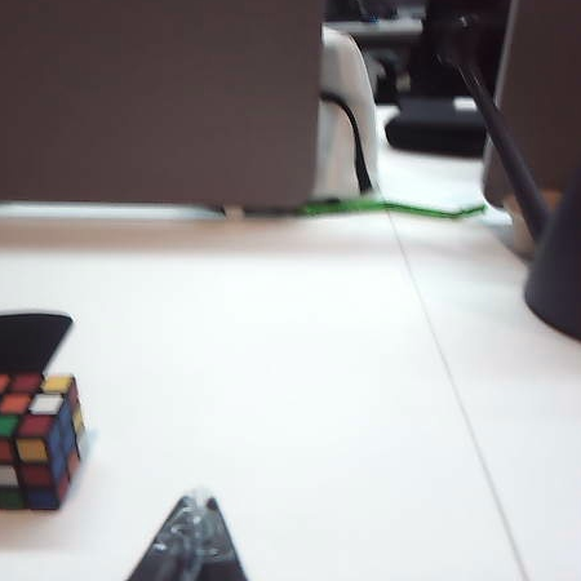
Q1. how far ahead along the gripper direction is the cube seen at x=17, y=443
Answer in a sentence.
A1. Only counting the approach direction, the cube seen at x=17, y=443 is forward of the fingertip plane by 162mm.

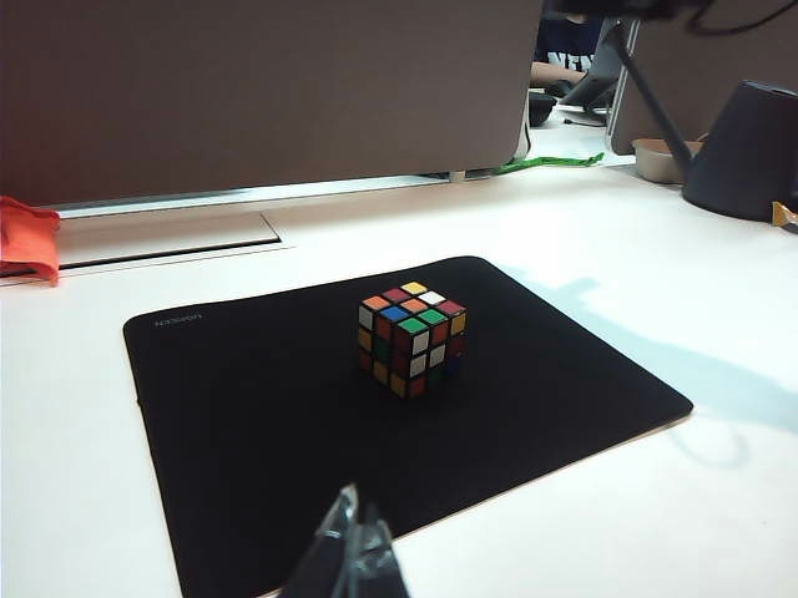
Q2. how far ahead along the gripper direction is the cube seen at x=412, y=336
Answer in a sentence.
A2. Only counting the approach direction, the cube seen at x=412, y=336 is forward of the fingertip plane by 259mm.

